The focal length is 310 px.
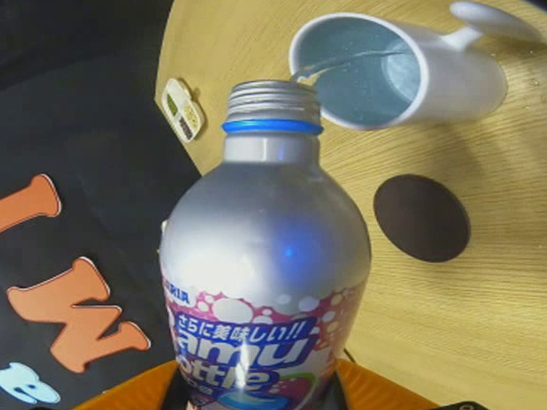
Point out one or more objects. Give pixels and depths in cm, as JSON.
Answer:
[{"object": "cup", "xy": [389, 73], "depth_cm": 19.3}]

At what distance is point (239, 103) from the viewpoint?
0.298 ft

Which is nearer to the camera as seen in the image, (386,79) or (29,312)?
(386,79)

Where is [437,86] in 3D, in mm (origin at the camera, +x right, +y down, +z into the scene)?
(74, -64, 117)

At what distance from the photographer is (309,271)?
0.077 m

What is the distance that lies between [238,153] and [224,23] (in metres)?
0.329

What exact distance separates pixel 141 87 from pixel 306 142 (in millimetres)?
813

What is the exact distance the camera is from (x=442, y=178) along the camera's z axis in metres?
0.228

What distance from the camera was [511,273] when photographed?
0.194 m

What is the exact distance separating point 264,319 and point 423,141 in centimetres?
21.6

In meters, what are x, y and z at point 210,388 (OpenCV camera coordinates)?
(-0.021, 0.074, 0.091)

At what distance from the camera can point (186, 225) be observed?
8.4cm

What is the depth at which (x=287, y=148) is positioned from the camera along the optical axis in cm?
8.9

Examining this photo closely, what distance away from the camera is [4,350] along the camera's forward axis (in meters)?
0.537

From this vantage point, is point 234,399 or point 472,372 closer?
point 234,399

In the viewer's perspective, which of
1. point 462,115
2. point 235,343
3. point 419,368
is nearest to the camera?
point 235,343

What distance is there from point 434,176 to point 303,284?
207 millimetres

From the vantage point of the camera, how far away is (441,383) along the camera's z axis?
0.300 meters
